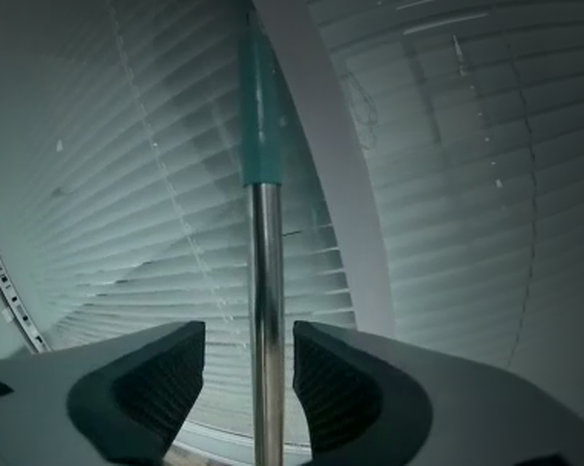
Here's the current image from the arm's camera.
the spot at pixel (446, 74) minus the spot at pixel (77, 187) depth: -107mm
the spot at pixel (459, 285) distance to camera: 210mm
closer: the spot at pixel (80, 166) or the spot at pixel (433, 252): the spot at pixel (433, 252)
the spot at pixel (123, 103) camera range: 188mm
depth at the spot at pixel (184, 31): 150mm
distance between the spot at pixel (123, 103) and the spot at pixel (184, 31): 106mm
